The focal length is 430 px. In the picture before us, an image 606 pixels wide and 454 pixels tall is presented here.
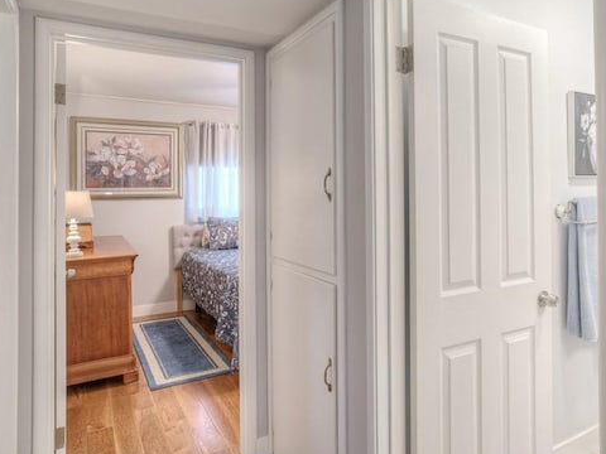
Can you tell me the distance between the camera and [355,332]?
1558 millimetres

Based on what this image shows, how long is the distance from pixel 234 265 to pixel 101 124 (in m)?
2.00

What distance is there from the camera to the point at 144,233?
4.70 metres

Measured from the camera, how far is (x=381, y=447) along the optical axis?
4.77 feet

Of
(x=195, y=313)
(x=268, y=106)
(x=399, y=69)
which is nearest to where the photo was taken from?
(x=399, y=69)

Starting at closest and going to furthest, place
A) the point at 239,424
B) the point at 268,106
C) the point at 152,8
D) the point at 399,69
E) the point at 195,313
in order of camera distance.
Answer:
the point at 399,69 < the point at 152,8 < the point at 268,106 < the point at 239,424 < the point at 195,313

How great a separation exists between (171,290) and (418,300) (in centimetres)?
388

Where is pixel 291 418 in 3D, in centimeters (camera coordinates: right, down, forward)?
(-5, 89, 205)

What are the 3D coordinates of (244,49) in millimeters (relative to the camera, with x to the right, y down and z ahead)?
(-286, -872, 2113)

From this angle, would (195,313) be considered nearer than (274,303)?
No

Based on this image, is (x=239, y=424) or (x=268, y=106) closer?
(x=268, y=106)

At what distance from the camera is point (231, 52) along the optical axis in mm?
2086

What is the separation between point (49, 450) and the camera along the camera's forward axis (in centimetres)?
185

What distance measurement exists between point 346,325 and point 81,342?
2240 mm

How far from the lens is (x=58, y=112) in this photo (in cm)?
189

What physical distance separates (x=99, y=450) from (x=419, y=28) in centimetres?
256

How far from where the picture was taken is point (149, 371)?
3.37 metres

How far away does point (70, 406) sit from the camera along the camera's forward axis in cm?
287

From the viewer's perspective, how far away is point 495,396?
160cm

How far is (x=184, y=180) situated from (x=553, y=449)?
409cm

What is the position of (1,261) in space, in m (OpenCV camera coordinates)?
(-1.13, 0.13, 1.70)

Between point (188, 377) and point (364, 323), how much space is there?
2163 millimetres

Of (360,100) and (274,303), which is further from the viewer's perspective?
(274,303)
